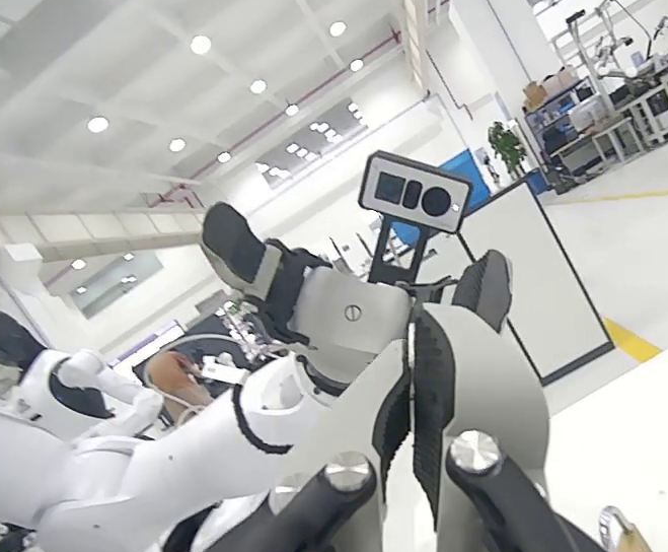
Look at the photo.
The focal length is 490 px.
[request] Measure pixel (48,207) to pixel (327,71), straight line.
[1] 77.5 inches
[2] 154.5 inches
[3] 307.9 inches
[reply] 2
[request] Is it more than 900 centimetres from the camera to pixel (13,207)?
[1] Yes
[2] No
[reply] 2
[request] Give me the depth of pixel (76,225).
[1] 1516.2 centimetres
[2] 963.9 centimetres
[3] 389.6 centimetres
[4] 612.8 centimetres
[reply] 4
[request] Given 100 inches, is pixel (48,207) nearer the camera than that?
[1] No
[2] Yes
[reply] 1
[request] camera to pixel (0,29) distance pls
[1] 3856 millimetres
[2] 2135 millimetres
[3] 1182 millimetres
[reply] 1
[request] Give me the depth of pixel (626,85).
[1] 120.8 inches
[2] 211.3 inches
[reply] 2
